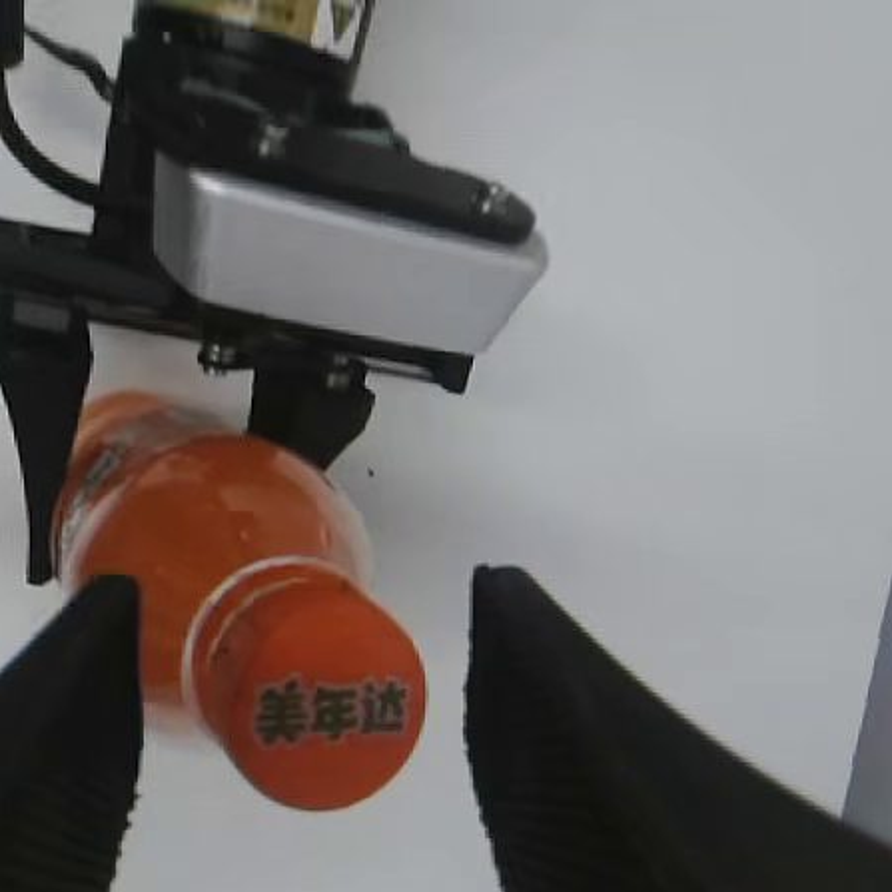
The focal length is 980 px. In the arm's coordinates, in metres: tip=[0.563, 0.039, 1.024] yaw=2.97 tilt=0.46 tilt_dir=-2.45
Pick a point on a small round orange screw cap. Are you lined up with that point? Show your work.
Small round orange screw cap: pixel (330, 703)
Where the gripper would land: (276, 616)
Error right in the picture ≈ 0.006 m
Error up in the picture ≈ -0.012 m
Picture right, in the arm's axes = (cos(yaw), sin(yaw)) = (cos(2.97), sin(2.97)) = (-0.985, 0.171)
Picture up, in the arm's axes = (-sin(yaw), cos(yaw)) = (-0.171, -0.985)
Move = error right × picture right + error up × picture up = 0.006 × (-0.985, 0.171) + (-0.012) × (-0.171, -0.985) = (-0.004, 0.013) m
New position = tip + move = (0.563, 0.039) + (-0.004, 0.013) = (0.559, 0.052) m
Length of the move = √((-0.004)² + 0.013²) = 0.014 m
Lined up (within 0.02 m)? 0.014 < 0.02, so yes
